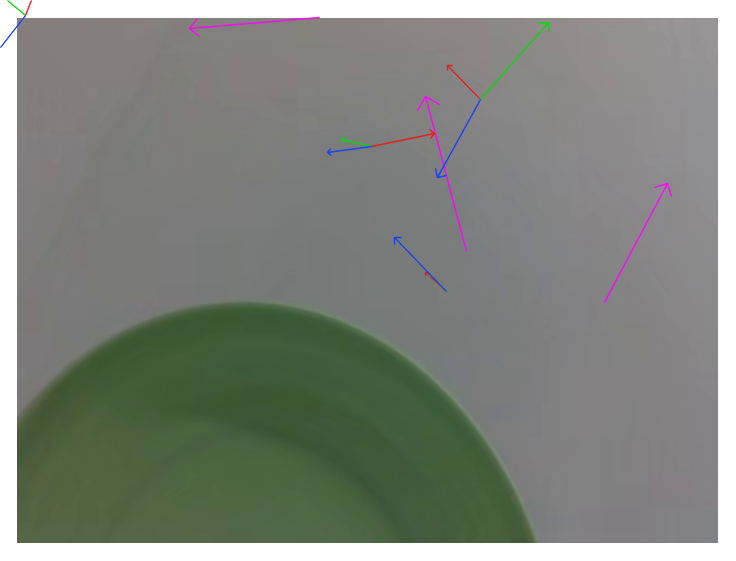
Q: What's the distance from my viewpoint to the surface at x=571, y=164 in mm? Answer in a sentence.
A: The scene depth at the surface at x=571, y=164 is 444mm.
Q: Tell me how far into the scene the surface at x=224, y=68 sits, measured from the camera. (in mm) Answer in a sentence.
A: In camera coordinates, the surface at x=224, y=68 has a depth of 426mm.
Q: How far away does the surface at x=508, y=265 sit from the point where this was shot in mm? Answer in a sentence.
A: The z-distance from the camera to the surface at x=508, y=265 is 429mm.
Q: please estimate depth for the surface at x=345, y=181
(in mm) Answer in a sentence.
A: Seen from the camera, the surface at x=345, y=181 lies at a depth of 428mm.
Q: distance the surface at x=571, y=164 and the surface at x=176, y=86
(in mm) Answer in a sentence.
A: Between the surface at x=571, y=164 and the surface at x=176, y=86, the distance is 262mm.
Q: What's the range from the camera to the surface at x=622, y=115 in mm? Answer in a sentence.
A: The surface at x=622, y=115 has a depth from the camera of 449mm.
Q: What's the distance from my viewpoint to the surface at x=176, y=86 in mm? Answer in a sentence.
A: In camera coordinates, the surface at x=176, y=86 has a depth of 423mm.
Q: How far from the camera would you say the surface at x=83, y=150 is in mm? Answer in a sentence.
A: The surface at x=83, y=150 has a depth from the camera of 410mm.
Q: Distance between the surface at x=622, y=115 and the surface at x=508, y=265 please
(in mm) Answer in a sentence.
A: The distance from the surface at x=622, y=115 to the surface at x=508, y=265 is 131mm.
